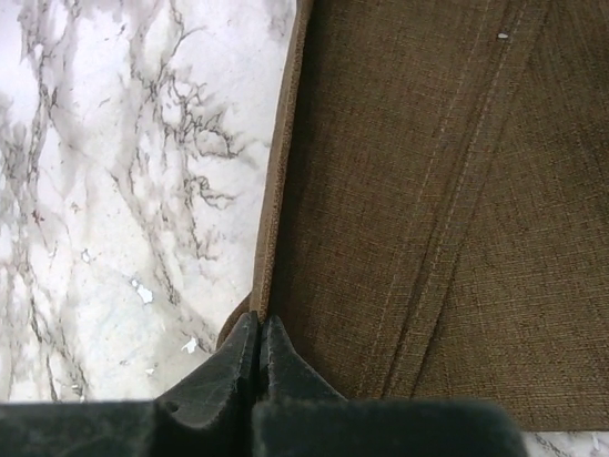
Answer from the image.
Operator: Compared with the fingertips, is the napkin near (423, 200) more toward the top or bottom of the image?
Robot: top
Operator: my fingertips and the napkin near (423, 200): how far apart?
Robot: 0.08m
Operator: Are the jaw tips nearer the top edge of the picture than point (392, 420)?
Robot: yes
